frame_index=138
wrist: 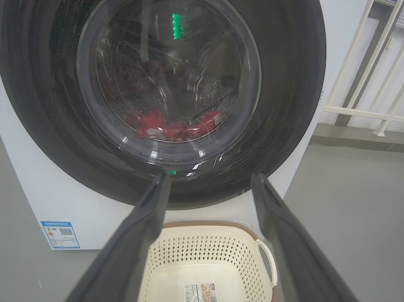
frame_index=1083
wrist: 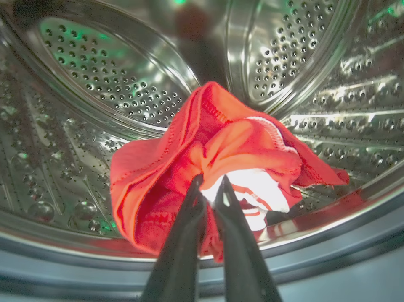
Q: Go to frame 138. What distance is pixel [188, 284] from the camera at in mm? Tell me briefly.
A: Roughly 529 mm from the viewpoint.
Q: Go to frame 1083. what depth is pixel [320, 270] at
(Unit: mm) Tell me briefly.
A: Approximately 129 mm.
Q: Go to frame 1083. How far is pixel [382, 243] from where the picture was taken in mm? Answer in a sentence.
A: It's about 107 mm away.
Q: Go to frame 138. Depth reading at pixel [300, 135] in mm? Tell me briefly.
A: About 378 mm from the camera.
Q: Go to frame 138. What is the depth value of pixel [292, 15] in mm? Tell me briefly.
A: About 287 mm from the camera.
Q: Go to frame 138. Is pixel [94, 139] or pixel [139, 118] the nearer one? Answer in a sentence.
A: That's pixel [94, 139].
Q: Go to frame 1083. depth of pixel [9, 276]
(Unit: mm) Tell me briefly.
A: 139 mm.
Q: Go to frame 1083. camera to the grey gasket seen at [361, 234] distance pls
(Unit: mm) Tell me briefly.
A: Roughly 117 mm.
